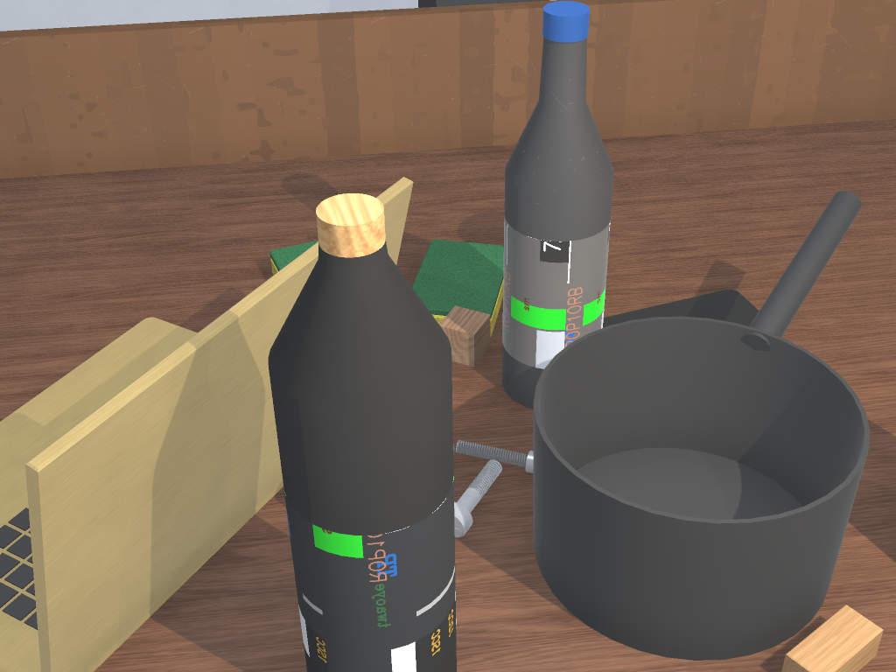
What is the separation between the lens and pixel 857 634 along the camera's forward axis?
2.235 ft

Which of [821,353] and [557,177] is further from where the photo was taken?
[821,353]

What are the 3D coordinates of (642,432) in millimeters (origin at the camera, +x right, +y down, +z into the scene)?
(140, 70, 843)

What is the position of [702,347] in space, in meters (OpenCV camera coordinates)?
(0.174, 0.008, 0.800)

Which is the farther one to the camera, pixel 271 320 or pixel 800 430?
pixel 800 430

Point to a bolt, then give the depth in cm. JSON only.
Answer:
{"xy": [497, 454], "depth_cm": 83.7}

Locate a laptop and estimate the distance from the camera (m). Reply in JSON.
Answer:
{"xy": [141, 472], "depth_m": 0.627}

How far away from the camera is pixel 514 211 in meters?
0.815

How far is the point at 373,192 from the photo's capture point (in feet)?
3.911

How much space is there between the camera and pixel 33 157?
4.003 feet

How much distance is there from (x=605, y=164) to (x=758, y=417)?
0.669 feet

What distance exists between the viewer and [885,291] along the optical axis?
1025 millimetres

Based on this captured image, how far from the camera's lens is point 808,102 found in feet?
4.241

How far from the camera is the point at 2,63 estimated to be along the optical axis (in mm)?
1160

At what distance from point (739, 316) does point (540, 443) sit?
35.0 centimetres

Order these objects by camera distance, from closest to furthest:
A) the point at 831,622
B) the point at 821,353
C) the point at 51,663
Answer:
1. the point at 51,663
2. the point at 831,622
3. the point at 821,353

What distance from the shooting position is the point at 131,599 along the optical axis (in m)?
0.694

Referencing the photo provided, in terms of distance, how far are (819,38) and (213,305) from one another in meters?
0.707

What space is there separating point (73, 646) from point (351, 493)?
218mm
